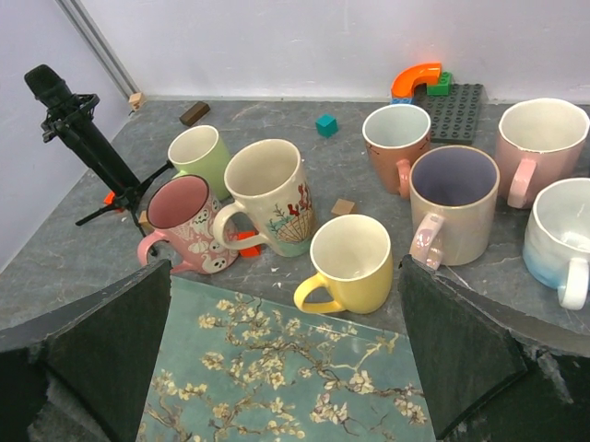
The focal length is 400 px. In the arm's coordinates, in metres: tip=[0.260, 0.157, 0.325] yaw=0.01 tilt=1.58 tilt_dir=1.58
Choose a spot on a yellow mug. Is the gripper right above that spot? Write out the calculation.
Yellow mug: at (351, 262)
Going straight down, the gripper lands at: (379, 438)
Error right in the picture ≈ -0.001 m
Error up in the picture ≈ 0.169 m
Picture right, in the arm's axes = (cos(yaw), sin(yaw)) = (cos(0.01), sin(0.01)) = (1.000, 0.010)
Picture up, in the arm's axes = (-sin(yaw), cos(yaw)) = (-0.010, 1.000)
Move = error right · picture right + error up · picture up = -0.001 · (1.000, 0.010) + 0.169 · (-0.010, 1.000) = (-0.003, 0.169) m
Target = tip + move = (0.260, 0.157) + (-0.003, 0.169) = (0.257, 0.326) m
Length of the move = √((-0.003)² + 0.169²) = 0.169 m
Lined up (within 0.02 m)? 0.169 ≥ 0.02, so no
